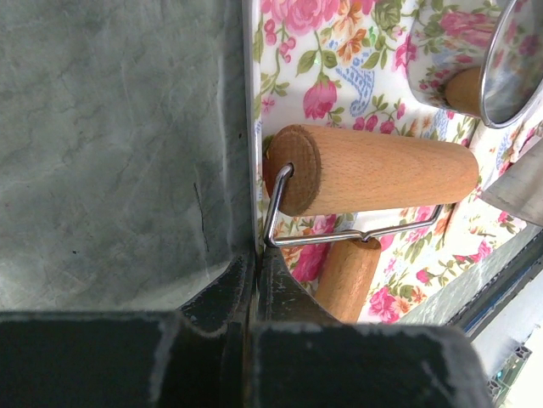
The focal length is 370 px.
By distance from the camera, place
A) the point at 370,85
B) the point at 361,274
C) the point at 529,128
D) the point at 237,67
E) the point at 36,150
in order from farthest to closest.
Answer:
the point at 529,128, the point at 361,274, the point at 370,85, the point at 237,67, the point at 36,150

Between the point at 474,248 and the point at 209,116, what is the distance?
9.92 inches

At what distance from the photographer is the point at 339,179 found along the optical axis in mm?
114

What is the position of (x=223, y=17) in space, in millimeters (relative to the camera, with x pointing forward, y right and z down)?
(104, -14, -53)

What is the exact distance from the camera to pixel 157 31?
0.315ft

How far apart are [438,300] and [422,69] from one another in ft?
0.818

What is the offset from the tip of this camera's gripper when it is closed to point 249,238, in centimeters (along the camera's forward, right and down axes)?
(0.1, -0.6, -0.4)

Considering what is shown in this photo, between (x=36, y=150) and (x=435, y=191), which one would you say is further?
(x=435, y=191)

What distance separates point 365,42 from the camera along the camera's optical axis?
13.0 cm

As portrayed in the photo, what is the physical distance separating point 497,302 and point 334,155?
0.454 meters

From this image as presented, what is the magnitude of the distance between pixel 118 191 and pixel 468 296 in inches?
15.18

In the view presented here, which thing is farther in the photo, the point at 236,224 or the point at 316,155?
the point at 236,224

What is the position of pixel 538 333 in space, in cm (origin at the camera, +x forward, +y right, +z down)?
(87.4, 65.4, 31.7)

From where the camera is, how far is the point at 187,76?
106 mm

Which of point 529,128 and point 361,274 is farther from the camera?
point 529,128

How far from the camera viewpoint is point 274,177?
12.8 cm

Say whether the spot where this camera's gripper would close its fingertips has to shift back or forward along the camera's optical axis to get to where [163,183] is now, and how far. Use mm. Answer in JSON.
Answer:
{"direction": "back", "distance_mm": 32}

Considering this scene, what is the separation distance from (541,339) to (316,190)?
3.435ft

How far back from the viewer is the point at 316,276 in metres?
0.176

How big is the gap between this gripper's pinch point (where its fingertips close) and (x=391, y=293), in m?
0.128

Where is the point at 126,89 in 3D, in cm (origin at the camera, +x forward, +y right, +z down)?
(9.8, -3.9, -3.0)

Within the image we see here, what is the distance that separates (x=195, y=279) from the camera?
0.471 ft

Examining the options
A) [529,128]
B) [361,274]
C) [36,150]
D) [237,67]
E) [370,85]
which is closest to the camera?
[36,150]

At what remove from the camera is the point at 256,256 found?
130 mm

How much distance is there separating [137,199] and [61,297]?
3.9cm

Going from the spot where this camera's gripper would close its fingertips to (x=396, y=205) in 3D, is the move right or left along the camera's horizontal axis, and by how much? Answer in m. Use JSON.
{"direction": "right", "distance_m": 0.052}

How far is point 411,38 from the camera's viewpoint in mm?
140
